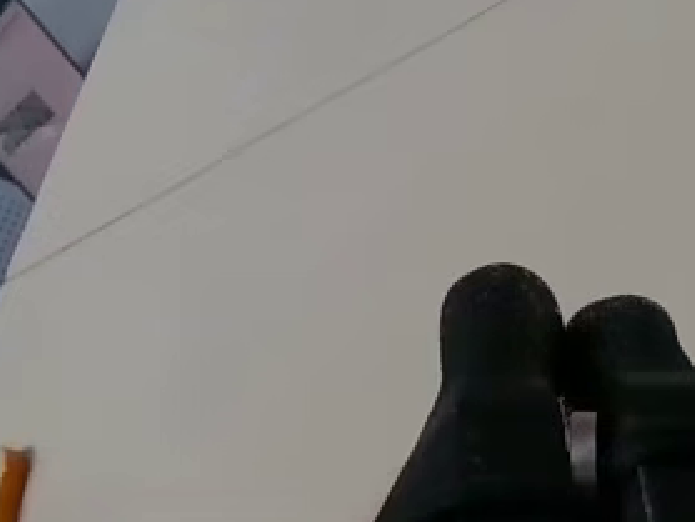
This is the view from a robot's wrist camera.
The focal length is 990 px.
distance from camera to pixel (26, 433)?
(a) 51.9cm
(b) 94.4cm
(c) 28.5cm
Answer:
a
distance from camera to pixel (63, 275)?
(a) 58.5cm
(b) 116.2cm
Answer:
a
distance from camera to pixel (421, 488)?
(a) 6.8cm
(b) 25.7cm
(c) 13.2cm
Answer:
a
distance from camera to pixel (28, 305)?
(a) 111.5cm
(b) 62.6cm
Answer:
b
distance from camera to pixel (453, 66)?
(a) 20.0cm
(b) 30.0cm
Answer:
b
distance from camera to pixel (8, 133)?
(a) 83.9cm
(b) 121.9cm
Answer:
b
